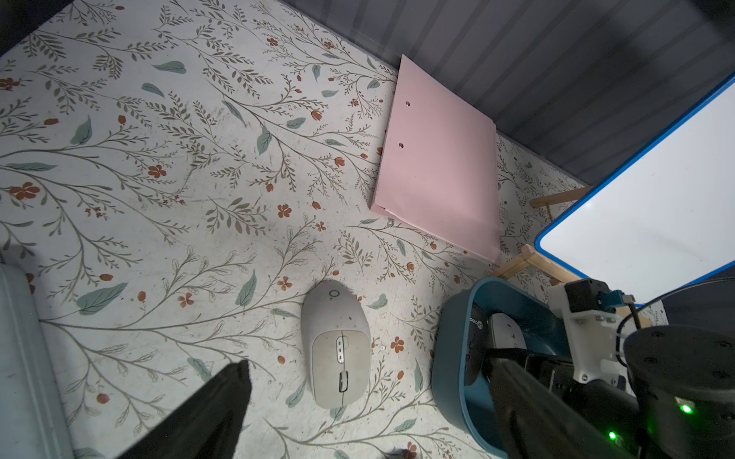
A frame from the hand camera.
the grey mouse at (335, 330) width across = 6.4 centimetres.
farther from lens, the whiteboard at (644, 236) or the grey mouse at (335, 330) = The whiteboard.
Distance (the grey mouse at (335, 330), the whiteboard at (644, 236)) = 37.5 centimetres.
